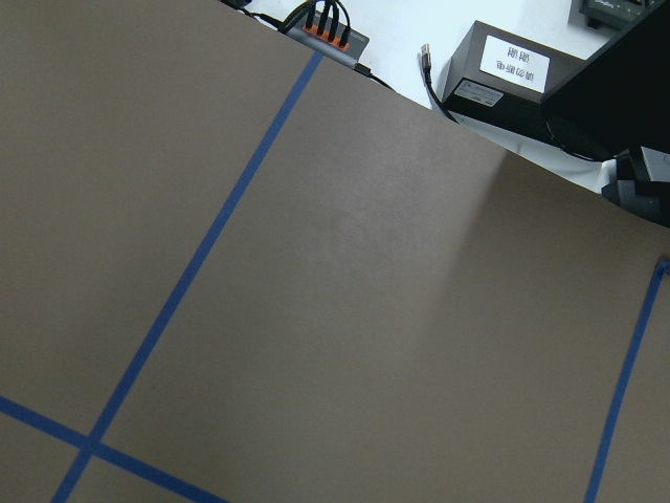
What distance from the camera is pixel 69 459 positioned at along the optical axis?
0.36 m

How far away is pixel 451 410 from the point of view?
1.379 feet

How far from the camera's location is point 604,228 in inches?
19.24

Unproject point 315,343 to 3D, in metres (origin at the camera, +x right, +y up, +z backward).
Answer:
(-0.018, -0.080, -0.415)

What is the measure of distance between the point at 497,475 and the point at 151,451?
0.29 meters

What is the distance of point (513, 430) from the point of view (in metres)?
0.43

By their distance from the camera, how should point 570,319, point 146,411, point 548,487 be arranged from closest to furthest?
point 146,411 → point 548,487 → point 570,319

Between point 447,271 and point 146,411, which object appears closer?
point 146,411

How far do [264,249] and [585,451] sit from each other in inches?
13.33

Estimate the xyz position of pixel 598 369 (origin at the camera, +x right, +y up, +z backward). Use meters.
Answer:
(0.245, -0.112, -0.452)

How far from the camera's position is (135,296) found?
40.0cm

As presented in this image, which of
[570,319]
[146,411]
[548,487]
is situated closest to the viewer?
[146,411]

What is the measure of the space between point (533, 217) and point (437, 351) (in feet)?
0.55

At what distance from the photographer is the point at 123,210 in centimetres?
41.5

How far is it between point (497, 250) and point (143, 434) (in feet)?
1.14

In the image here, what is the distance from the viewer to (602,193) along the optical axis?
1.959ft

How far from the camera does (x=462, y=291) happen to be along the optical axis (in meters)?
0.45

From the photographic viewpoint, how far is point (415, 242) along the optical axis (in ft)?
1.48

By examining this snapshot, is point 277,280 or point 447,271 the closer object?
point 277,280

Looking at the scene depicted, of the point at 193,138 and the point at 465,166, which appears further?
the point at 465,166

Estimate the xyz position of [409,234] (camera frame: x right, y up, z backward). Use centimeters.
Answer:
(6.9, 1.5, -45.3)

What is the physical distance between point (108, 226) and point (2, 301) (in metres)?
0.10

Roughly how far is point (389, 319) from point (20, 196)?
331 mm
